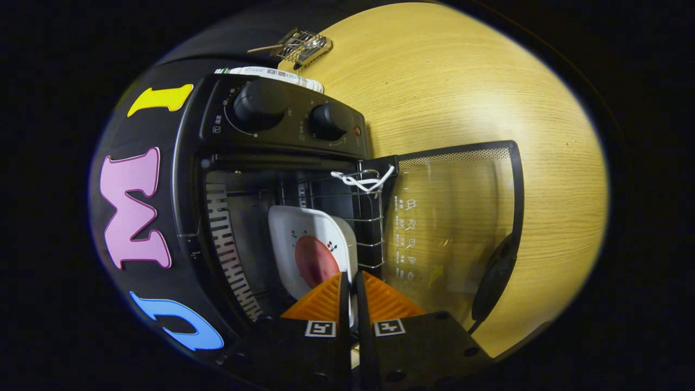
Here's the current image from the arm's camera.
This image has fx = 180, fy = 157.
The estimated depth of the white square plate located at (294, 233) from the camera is 20.0 cm.
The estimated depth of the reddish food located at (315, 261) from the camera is 18.1 cm.
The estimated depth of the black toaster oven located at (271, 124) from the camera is 9.7 cm.
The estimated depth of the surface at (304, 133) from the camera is 12.3 cm.
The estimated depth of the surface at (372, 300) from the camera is 9.6 cm.
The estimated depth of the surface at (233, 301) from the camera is 8.1 cm.
